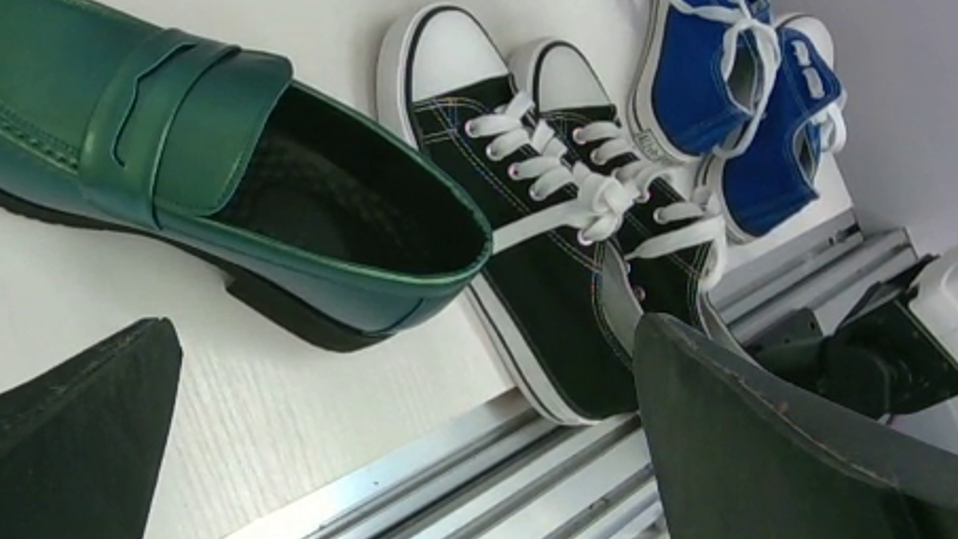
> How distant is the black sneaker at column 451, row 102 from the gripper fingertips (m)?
0.309m.
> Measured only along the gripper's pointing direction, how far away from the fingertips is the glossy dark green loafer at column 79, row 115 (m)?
0.150m.
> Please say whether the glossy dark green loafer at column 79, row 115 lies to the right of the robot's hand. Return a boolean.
False
